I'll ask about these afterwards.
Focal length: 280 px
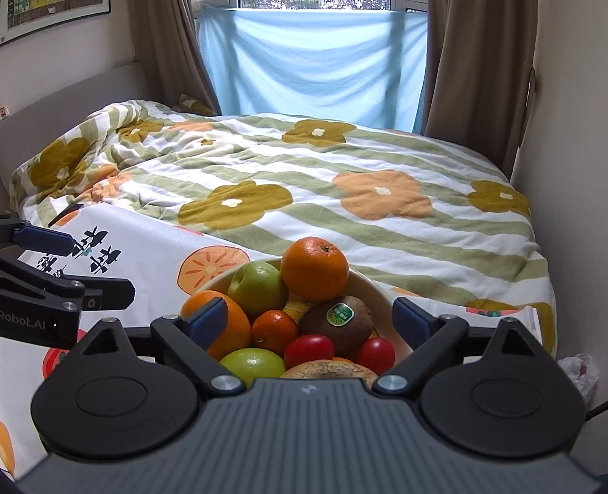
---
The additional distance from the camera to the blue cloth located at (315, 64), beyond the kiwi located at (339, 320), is 1.090 m.
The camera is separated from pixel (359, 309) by 0.220 m.
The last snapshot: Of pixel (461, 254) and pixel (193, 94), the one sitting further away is pixel (193, 94).
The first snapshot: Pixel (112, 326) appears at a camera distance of 0.074 m.
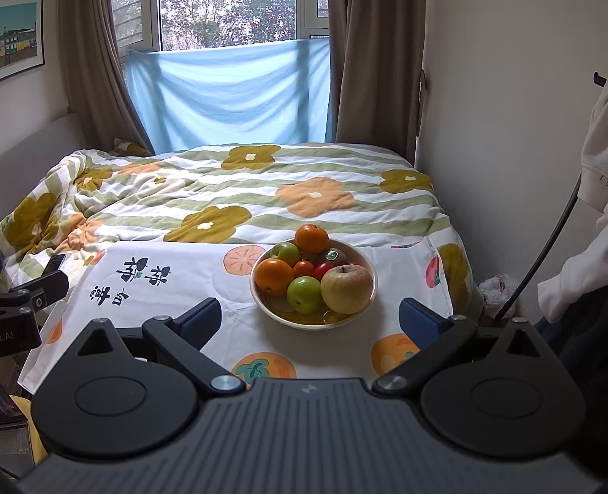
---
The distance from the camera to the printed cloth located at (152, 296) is 0.438 m.
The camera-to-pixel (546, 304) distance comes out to 0.256 m.
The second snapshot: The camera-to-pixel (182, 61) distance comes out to 1.353 m.
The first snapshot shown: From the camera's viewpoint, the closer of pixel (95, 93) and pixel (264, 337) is pixel (264, 337).
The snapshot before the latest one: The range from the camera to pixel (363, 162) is 0.904 m.
